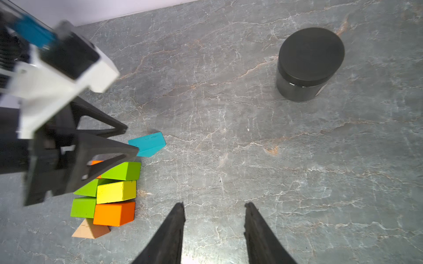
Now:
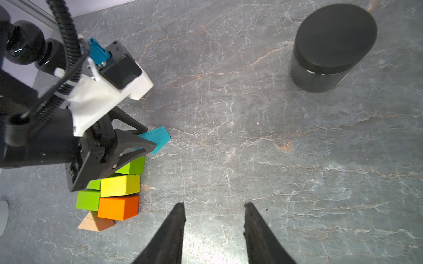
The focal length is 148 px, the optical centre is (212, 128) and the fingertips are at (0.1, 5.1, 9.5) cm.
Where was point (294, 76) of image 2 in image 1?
[279, 87]
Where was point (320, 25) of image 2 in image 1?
[299, 45]
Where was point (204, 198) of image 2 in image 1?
[199, 201]
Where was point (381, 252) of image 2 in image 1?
[358, 243]
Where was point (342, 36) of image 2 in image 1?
[317, 54]
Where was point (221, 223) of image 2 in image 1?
[216, 225]
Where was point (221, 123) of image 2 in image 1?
[215, 130]
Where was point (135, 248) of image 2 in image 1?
[130, 254]
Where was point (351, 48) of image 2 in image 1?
[325, 65]
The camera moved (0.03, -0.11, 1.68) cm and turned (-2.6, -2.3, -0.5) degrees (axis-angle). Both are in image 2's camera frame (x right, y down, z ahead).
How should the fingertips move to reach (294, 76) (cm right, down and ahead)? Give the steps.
Same point in image 1: (279, 87)
Lens distortion: small
Without the rotation = (279, 87) rotated by (2.6, 2.3, 0.5) degrees = (288, 79)
Disparity in x = 288 - 294 = -6 px, too small to triangulate
Depth by eye ≈ 20.3 cm
Right of the camera ≈ 11.2 cm
Down from the camera ≈ -6.7 cm
From the fingertips = (right, down, depth) - fingertips = (11.2, -6.7, 20.3) - (0.1, 5.1, 9.5) = (11.1, -11.8, 10.8) cm
Would the fingertips close on that exact spot? no
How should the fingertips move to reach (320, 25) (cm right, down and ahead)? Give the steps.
Same point in image 1: (299, 45)
Lens distortion: small
Without the rotation = (299, 45) rotated by (2.6, 2.3, 0.5) degrees = (311, 34)
Disparity in x = 311 - 320 = -9 px, too small to triangulate
Depth by eye ≈ 16.0 cm
Right of the camera ≈ 11.7 cm
Down from the camera ≈ -10.3 cm
From the fingertips = (right, down, depth) - fingertips = (11.7, -10.3, 16.0) - (0.1, 5.1, 9.5) = (11.6, -15.4, 6.5) cm
Would the fingertips close on that exact spot? no
